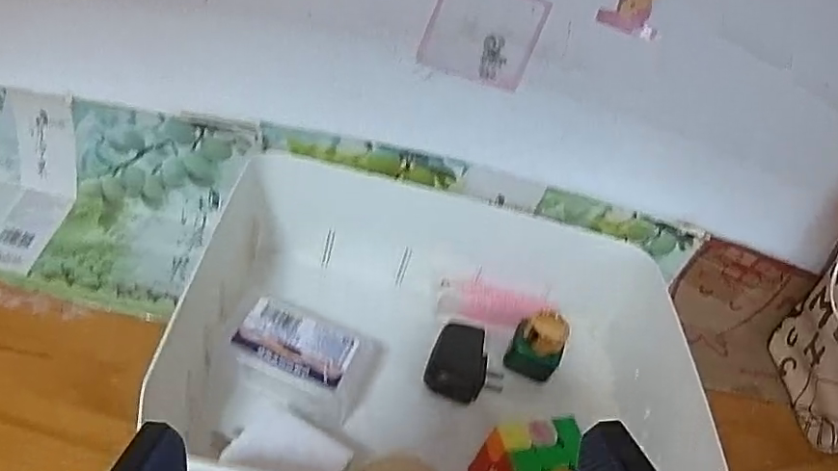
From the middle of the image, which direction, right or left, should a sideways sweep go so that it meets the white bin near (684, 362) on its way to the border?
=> right
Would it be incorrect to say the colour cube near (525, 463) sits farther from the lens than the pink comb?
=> yes
